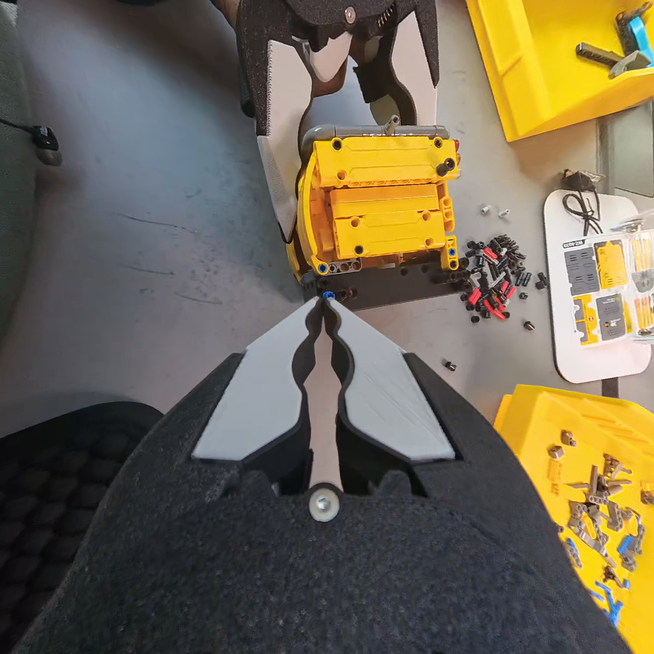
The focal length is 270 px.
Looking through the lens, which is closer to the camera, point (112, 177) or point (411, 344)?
point (112, 177)

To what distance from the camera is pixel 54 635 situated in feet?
0.131

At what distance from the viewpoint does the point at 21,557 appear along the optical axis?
0.535ft

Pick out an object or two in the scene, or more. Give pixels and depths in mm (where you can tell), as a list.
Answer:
- small blue pin (328, 294)
- model (382, 198): 168 mm
- sticker sheet (598, 283): 320 mm

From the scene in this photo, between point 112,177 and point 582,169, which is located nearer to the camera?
point 112,177

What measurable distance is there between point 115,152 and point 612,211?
53.6cm

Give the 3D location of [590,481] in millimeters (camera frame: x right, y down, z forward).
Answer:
(303, 178, 315)

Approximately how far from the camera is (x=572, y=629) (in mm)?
38

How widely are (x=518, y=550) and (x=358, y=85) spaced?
341 mm

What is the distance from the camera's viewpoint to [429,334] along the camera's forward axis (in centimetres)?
27.1

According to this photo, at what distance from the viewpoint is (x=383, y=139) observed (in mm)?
157

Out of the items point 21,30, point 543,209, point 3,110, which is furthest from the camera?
point 543,209

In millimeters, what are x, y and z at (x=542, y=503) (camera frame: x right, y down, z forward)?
(44, 36, 56)

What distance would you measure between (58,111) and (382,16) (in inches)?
8.89

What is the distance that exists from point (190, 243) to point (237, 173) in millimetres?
71

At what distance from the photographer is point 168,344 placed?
20.7cm

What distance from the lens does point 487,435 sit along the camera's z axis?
0.225 feet

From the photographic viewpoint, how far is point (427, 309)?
271mm
